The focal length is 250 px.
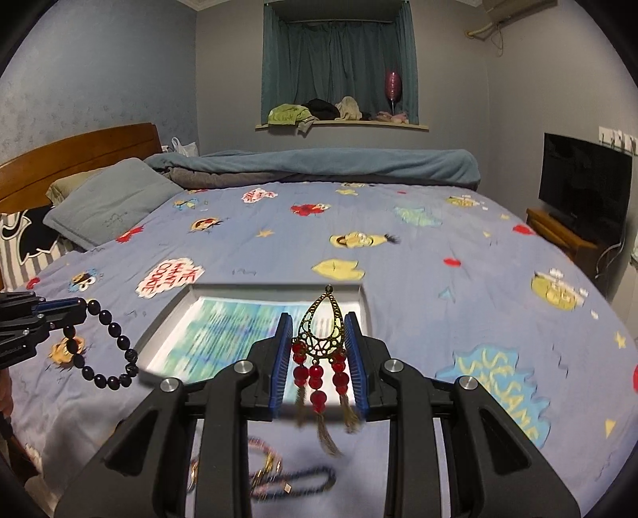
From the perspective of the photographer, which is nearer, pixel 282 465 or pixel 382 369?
pixel 382 369

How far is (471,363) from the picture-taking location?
0.775 ft

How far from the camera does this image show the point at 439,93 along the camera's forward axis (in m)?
1.665

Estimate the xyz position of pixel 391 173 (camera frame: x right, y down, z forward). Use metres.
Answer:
(0.348, -0.407, 1.052)

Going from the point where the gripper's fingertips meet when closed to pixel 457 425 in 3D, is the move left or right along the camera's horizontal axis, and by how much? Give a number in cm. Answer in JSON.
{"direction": "right", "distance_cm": 4.0}

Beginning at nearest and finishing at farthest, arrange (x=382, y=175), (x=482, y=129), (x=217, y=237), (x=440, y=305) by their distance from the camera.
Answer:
(x=440, y=305), (x=217, y=237), (x=382, y=175), (x=482, y=129)

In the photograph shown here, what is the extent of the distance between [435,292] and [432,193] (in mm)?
672

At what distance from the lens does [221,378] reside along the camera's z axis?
6.8 cm

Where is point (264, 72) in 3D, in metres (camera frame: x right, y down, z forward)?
(-0.482, -1.769, 1.768)

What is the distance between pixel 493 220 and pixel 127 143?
2.030m

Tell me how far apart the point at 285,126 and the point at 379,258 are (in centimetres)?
205.4

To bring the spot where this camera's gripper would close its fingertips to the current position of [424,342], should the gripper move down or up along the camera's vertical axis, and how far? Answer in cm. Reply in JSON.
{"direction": "down", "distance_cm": 6.8}

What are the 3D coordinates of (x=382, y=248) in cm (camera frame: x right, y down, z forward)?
(14.3, -2.8, 52.3)

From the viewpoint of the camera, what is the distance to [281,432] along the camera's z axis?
0.196 meters

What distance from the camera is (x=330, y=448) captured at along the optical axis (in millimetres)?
173

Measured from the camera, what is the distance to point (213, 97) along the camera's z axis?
6.257 feet

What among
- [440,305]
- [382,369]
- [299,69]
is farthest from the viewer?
[299,69]

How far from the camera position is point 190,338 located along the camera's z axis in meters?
0.316

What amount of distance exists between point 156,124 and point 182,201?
1231 mm

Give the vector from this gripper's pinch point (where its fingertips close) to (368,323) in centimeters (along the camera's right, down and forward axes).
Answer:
(6.3, 4.0, 16.3)

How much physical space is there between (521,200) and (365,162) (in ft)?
4.492

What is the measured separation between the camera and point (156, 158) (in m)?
1.209

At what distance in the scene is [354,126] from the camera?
2.000 meters

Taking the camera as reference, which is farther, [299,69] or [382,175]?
[299,69]

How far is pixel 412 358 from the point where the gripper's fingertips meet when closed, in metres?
0.194

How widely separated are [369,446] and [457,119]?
8.315 feet

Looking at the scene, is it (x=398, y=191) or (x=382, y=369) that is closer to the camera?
(x=382, y=369)
